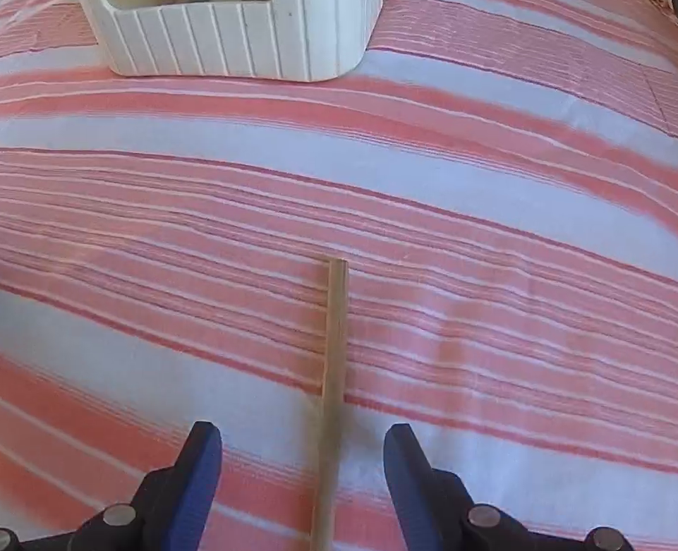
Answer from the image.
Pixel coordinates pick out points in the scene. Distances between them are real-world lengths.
Prompt: Report the point-to-point distance between point [89, 52] and point [652, 202]. Roughly is fine. Answer in a sentence.
Response: It comes to 0.36 m.

Prompt: Is point [652, 202] further away from the camera than point [89, 52]? Return a boolean.
Response: False

Prompt: If I'm looking through this camera, how far away is point [523, 135]? Roughly is fine. Answer in a sentence.
Response: I'd say 0.19 m.

Prompt: How far off is point [152, 386] from whoever took this picture? Roughly is fine. Tell me briefly.
Response: Looks like 0.13 m.

Prompt: Give me the depth of point [420, 418]. Roughly is fine. Answer in a sentence.
Response: It's 0.13 m away.

Prompt: Depth estimate for point [620, 196], please. Roughly is fine. Tell me briefly.
Response: Looks like 0.17 m.

